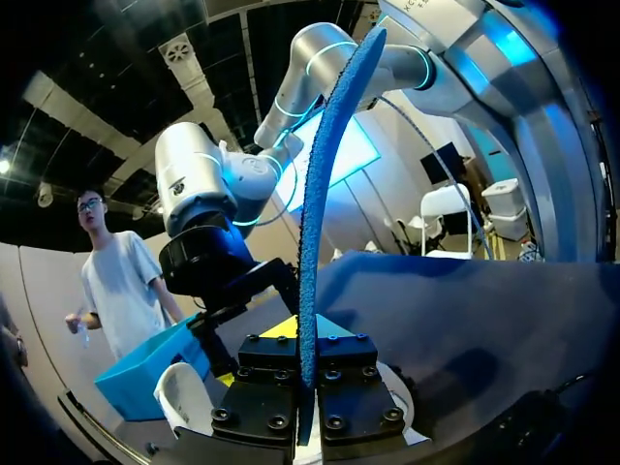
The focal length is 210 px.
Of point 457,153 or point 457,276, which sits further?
point 457,153

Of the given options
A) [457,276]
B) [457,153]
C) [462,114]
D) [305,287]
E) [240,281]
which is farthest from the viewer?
[457,153]

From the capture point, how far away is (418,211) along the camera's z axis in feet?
7.337

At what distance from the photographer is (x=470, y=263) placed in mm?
293

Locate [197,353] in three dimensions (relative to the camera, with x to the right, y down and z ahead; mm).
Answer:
(-305, 317, 435)

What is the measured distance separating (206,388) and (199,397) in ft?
1.114

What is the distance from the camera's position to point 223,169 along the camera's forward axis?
0.904 feet

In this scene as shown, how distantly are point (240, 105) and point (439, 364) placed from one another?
15.163ft

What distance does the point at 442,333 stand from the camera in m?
0.204

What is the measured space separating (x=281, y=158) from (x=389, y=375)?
0.581 meters

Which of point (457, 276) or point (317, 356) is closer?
point (317, 356)

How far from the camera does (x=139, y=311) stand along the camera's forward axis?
61.8cm

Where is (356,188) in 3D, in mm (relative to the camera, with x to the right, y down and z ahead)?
(514, -528, 2131)

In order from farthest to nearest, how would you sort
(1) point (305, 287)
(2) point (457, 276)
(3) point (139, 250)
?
(3) point (139, 250), (2) point (457, 276), (1) point (305, 287)

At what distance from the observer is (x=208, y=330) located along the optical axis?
180 mm

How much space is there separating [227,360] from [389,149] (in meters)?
2.598

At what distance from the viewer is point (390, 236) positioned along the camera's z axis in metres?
2.146

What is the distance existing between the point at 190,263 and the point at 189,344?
1.551ft

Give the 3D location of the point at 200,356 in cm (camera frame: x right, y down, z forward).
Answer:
(-29.8, 33.0, 43.6)

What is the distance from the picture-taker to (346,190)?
214.0cm

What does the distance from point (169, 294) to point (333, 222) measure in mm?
1739

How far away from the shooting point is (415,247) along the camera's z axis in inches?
74.10

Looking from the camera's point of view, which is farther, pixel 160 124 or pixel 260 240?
pixel 160 124
